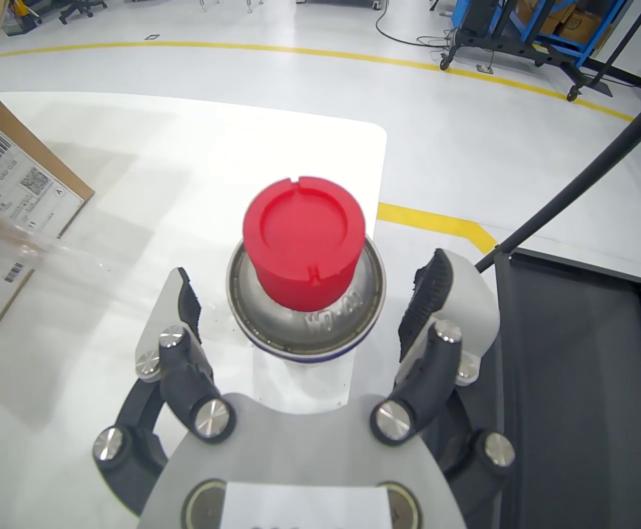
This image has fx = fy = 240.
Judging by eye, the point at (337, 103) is 59.7 in from the camera.
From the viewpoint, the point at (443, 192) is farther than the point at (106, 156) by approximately 31.9 in.
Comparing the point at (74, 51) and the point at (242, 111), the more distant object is the point at (74, 51).
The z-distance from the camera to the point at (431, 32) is 81.2 in.
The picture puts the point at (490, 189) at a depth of 46.3 in.
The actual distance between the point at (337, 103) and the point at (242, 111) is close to 53.9 in.
